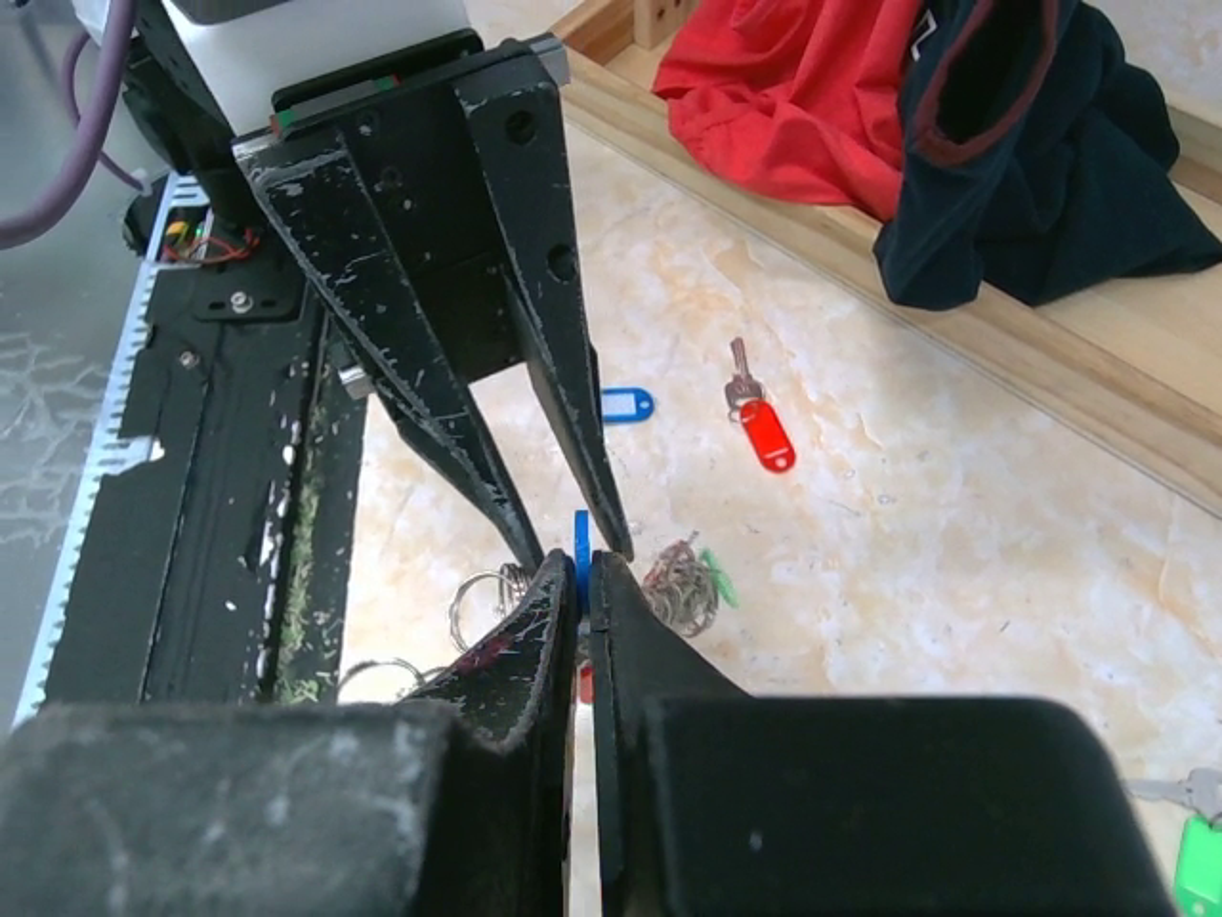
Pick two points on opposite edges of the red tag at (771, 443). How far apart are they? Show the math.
Physical span ≈ 4.8 cm
Edges: (749, 401), (786, 471)
Span in the image = √((786 - 749)² + (471 - 401)²) = 79 px
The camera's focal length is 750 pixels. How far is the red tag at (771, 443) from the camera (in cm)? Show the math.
Depth = focal length × physical span / span in the image = 750 × 4.8 / 79 = 45.6 cm
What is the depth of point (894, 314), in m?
0.481
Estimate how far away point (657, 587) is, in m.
0.409
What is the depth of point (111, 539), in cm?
42.9
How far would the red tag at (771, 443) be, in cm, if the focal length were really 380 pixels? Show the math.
Depth = focal length × physical span / span in the image = 380 × 4.8 / 79 = 23.1 cm
